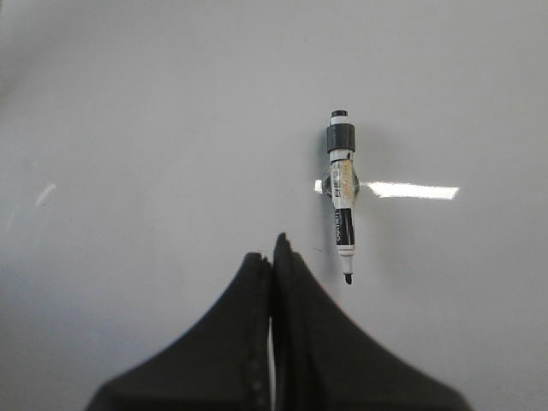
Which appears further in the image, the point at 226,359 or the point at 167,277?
the point at 167,277

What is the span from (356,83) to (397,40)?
5.1 centimetres

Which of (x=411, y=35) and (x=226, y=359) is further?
(x=411, y=35)

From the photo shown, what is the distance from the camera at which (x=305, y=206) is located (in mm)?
355

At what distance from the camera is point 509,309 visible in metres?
0.344

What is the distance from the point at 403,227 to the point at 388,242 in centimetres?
1.8

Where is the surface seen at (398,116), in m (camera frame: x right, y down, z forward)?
(0.106, -0.060, 0.359)

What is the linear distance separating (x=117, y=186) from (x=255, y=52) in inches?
6.50

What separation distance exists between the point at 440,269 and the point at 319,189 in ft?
0.389

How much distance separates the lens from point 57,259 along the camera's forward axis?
1.172ft

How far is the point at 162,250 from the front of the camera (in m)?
0.355

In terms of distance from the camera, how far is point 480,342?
0.343m

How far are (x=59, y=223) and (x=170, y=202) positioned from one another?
96mm

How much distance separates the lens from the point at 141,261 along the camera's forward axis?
355 mm

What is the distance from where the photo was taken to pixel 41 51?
0.369 meters

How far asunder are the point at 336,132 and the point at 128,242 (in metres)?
0.197

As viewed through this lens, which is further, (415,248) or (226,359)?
(415,248)

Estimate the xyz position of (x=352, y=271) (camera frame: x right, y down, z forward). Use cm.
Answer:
(6.1, 6.6, 32.9)

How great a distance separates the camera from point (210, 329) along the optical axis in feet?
0.254

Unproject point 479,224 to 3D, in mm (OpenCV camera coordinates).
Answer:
(169, 32, 350)

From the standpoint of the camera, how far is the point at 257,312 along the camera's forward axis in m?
0.087
